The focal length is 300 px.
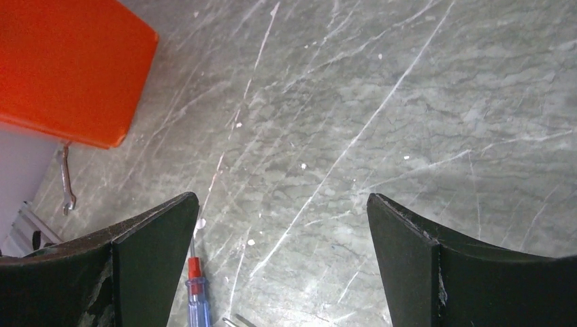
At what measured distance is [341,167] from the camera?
276mm

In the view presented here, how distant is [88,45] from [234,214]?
1.154ft

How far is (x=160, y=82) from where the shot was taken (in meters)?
0.488

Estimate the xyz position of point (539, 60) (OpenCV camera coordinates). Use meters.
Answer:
(0.184, -0.076, 0.218)

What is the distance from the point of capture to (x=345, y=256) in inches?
9.84

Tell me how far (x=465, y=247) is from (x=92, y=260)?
0.095 metres

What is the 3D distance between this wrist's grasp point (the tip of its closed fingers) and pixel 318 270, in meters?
0.136

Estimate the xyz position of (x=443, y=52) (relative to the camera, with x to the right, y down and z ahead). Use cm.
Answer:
(13.1, -9.6, 25.7)

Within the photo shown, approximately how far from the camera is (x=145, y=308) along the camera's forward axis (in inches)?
3.85

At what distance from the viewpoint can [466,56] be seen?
24.6 cm

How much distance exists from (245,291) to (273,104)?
203 mm

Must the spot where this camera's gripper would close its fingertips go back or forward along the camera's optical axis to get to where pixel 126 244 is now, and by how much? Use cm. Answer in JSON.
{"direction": "back", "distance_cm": 6.3}

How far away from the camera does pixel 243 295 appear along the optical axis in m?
0.289

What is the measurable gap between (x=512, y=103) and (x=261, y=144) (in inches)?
9.15

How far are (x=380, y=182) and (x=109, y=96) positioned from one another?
0.443 meters

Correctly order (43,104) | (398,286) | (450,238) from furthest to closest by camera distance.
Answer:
(43,104) > (398,286) > (450,238)

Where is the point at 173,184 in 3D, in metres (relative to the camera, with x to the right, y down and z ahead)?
(-0.161, 0.030, 0.394)

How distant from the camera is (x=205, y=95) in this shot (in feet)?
1.358

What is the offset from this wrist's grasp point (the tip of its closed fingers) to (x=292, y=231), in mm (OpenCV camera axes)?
(5, 47, 133)

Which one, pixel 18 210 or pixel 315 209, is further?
pixel 18 210

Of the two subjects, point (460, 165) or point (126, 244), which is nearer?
point (126, 244)

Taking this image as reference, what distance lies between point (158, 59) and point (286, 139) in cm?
34.0

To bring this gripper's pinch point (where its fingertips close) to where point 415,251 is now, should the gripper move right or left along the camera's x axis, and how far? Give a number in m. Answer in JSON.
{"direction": "right", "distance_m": 0.044}

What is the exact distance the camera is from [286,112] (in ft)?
1.079

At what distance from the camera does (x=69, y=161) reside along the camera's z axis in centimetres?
58.4

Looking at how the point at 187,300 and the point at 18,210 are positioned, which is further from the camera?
the point at 18,210

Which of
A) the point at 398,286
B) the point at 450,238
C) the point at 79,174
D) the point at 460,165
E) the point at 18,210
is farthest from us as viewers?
the point at 18,210
